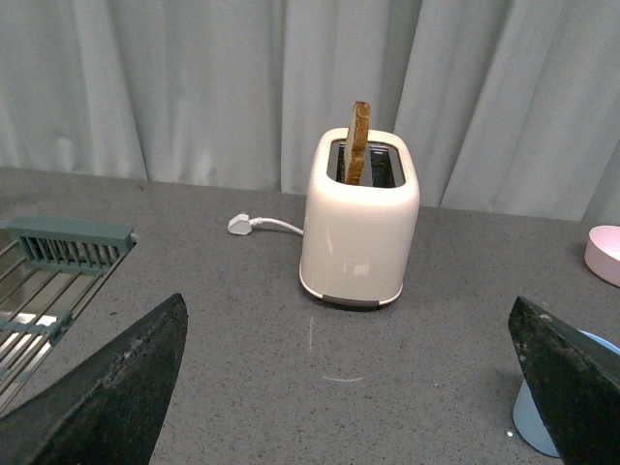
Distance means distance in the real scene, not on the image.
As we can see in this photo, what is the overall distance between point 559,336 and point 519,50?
2.038 feet

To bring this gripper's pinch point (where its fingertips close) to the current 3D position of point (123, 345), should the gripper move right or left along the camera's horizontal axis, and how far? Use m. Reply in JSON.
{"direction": "left", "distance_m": 0.047}

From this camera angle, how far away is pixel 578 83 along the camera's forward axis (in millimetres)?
587

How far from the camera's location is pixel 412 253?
610 mm

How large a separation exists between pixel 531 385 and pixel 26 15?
0.846 metres

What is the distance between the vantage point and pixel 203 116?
27.66 inches

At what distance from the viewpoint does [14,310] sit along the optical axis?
0.535 meters

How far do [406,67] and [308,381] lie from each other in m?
0.505

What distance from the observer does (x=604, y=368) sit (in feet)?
0.236

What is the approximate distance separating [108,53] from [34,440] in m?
0.732

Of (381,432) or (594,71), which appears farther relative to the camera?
(594,71)

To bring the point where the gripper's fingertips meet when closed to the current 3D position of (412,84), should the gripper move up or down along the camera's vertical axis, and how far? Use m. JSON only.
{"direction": "up", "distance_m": 0.263}

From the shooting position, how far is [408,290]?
0.536 m

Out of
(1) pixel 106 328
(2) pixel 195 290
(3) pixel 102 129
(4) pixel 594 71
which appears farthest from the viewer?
(3) pixel 102 129

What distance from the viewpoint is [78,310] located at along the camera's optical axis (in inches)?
19.25

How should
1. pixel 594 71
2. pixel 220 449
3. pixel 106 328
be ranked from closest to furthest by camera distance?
pixel 220 449
pixel 106 328
pixel 594 71

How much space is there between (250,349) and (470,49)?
0.546 m

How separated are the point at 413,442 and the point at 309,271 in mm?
217

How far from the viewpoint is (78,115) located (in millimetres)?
721

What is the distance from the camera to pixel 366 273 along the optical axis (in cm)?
45.6

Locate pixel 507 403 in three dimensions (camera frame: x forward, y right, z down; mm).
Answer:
(398, 205, 172)

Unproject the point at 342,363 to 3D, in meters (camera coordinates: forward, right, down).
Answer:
(0.428, 0.037, 0.139)

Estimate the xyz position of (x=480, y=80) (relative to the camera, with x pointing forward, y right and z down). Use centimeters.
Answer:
(61.1, 27.1, -25.0)

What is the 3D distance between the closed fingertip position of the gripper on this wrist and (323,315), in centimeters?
39.2

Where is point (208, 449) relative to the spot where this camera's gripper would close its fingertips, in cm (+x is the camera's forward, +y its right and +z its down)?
(24.1, -10.0, 17.1)

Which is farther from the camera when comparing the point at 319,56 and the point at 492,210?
the point at 492,210

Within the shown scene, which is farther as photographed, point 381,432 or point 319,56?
point 319,56
